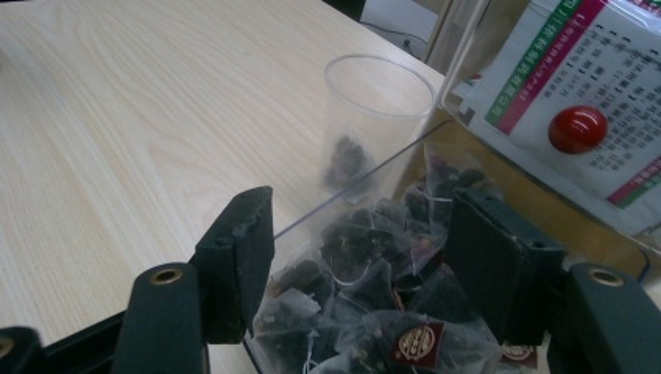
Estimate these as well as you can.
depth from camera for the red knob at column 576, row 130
approx. 4.6 in
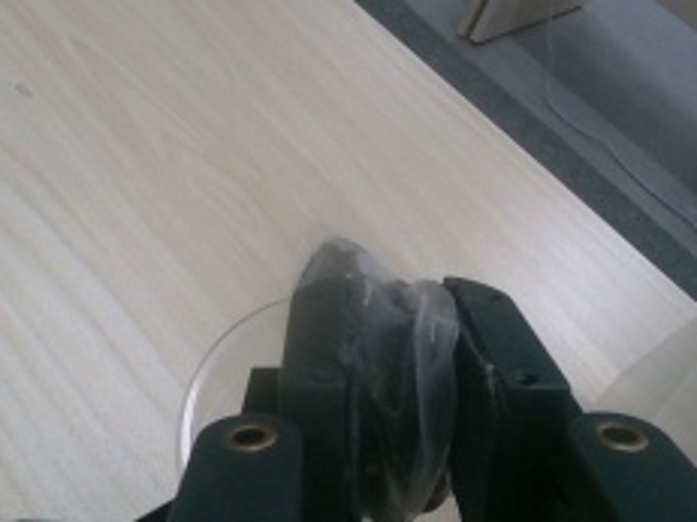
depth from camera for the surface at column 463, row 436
approx. 3.5 in
